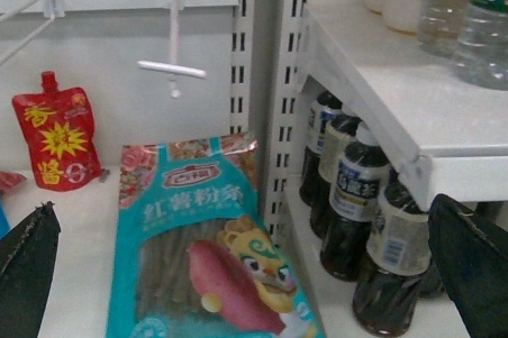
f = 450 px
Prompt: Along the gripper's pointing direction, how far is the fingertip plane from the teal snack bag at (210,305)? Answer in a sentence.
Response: For the fingertips to be even with the teal snack bag at (210,305), the arm must advance 195 mm.

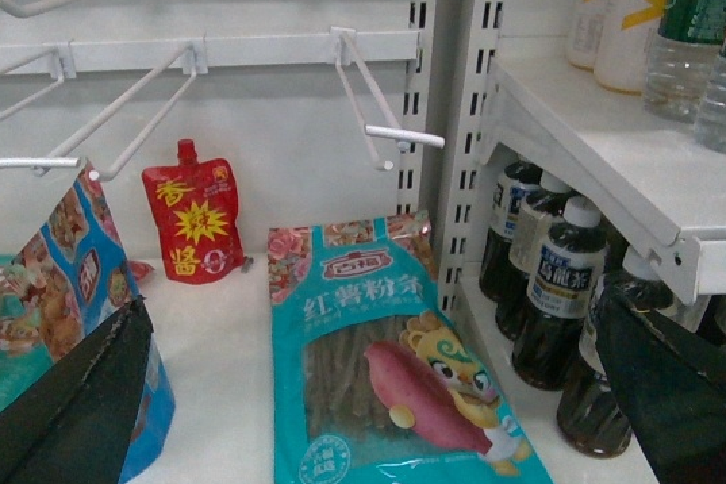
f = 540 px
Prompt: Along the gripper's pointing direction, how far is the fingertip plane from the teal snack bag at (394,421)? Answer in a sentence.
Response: For the fingertips to be even with the teal snack bag at (394,421), the arm must advance 195 mm.

